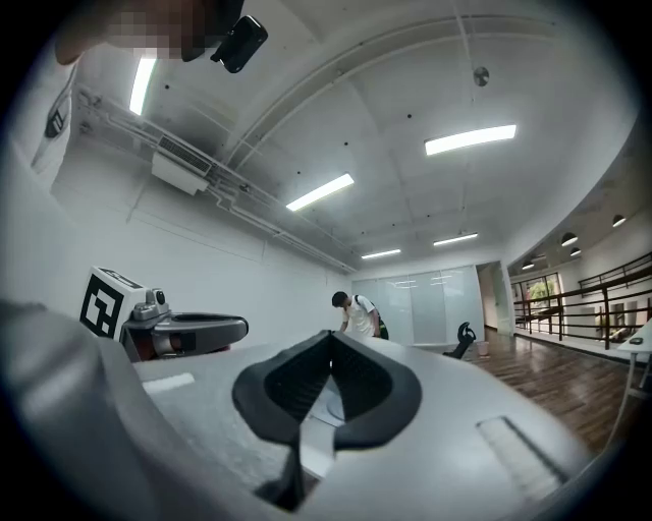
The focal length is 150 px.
Query: What's the camera's distance to the spot at pixel (x=354, y=276) (m)? Leave out the unit.
Result: 4.48
Query: From where this photo was taken, how far away is the spot at pixel (x=400, y=266) (m)? Leave out the unit.
Result: 3.76
Query: Of the spot at pixel (x=296, y=283) and the spot at pixel (x=196, y=305), which lies nearer to the camera?
Result: spot at pixel (x=196, y=305)
Query: Which is the more faraway one, the spot at pixel (x=439, y=299) or the spot at pixel (x=247, y=141)?
Result: spot at pixel (x=439, y=299)
